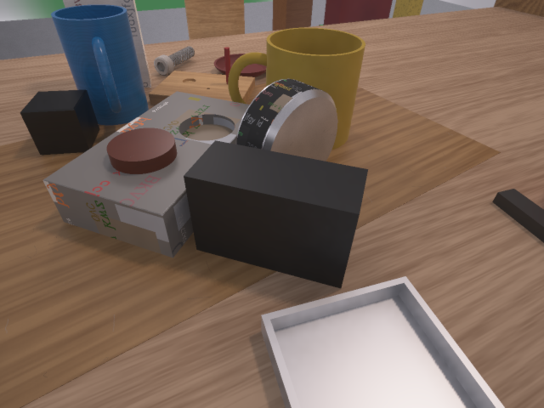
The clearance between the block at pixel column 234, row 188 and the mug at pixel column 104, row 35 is 151 mm.
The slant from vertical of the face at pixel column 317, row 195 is 90°.
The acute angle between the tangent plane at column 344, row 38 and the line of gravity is 1°.
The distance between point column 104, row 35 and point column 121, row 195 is 189 mm.
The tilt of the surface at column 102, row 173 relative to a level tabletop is 0°.
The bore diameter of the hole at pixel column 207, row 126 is 47 mm.
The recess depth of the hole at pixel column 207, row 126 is 10 mm.
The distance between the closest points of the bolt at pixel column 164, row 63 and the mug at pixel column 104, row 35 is 82 mm.
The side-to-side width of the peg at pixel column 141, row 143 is 47 mm.
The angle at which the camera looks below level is 40°.
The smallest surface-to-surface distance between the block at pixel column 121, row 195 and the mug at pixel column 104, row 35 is 36 mm.
